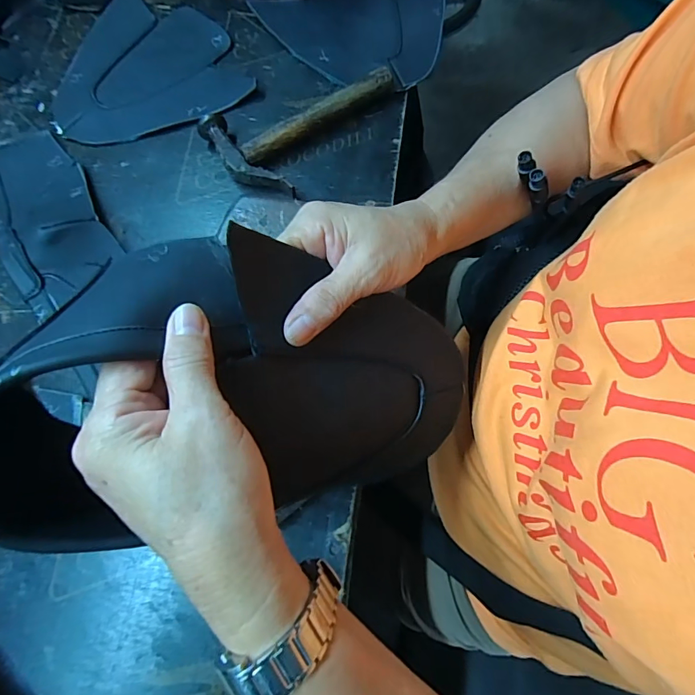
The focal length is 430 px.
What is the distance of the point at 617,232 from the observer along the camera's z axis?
22.8 centimetres

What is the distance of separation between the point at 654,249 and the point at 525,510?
0.164m

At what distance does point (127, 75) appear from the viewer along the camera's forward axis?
1.475ft

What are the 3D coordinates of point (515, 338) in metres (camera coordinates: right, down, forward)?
(0.119, -0.008, 0.301)

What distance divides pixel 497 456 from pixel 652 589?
0.130 metres

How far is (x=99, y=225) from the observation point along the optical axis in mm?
380

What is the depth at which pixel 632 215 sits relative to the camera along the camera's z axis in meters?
0.223

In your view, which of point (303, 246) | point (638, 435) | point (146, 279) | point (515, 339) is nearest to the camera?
point (638, 435)

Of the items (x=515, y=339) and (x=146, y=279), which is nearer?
(x=146, y=279)

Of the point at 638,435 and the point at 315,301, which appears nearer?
the point at 638,435

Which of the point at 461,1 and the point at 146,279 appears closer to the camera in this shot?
the point at 146,279

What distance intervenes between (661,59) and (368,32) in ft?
1.062

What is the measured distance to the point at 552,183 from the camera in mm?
312

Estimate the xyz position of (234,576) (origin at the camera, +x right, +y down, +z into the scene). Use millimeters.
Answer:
(-40, 82, 161)

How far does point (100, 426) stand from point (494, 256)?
1.174ft

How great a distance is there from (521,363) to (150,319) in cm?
23.2

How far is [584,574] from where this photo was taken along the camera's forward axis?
212mm

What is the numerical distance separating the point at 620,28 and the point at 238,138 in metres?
1.601

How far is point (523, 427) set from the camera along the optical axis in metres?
0.286

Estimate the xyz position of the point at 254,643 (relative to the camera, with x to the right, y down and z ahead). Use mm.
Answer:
(-34, 107, 163)

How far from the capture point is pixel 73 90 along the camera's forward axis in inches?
17.69

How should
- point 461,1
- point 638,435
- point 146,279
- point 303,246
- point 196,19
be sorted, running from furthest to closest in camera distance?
point 461,1 > point 196,19 > point 303,246 > point 146,279 > point 638,435

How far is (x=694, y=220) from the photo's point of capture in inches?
7.45
